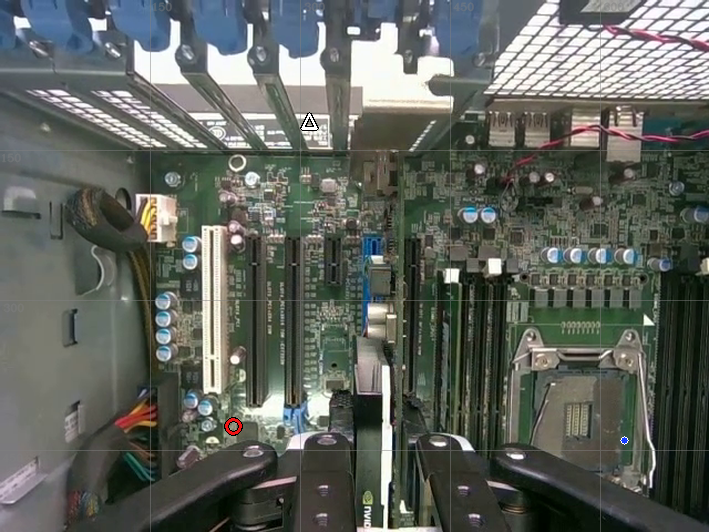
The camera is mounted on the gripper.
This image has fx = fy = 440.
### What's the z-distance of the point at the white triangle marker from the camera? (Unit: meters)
Around 0.175 meters.

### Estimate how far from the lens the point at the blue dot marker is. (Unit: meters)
Around 0.241 meters.

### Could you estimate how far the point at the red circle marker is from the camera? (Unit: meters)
Around 0.237 meters.

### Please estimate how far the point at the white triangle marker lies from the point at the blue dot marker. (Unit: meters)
Around 0.239 meters.

